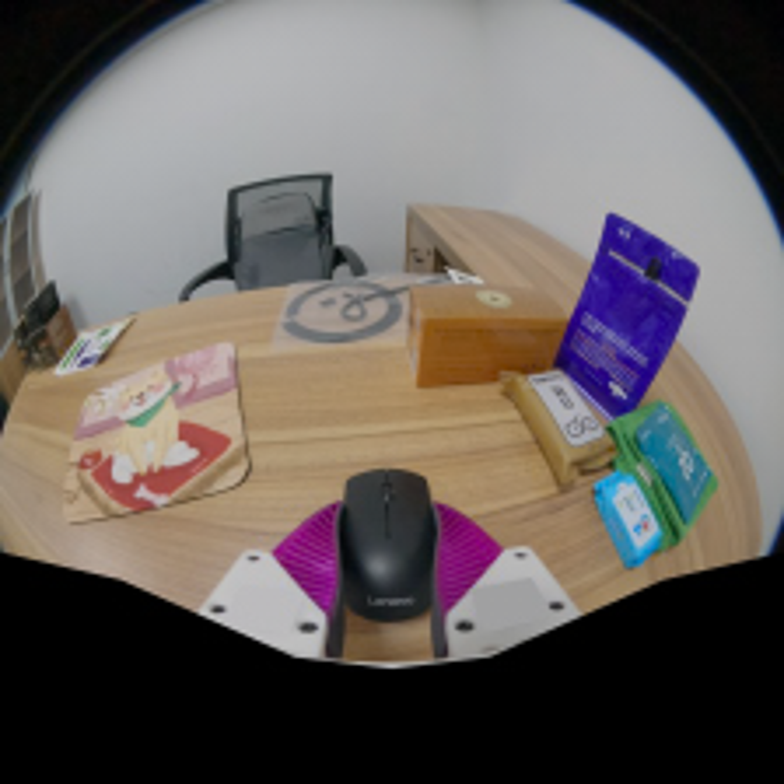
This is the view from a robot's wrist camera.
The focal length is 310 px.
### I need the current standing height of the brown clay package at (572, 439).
3.4 centimeters

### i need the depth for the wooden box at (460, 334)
25.8 centimeters

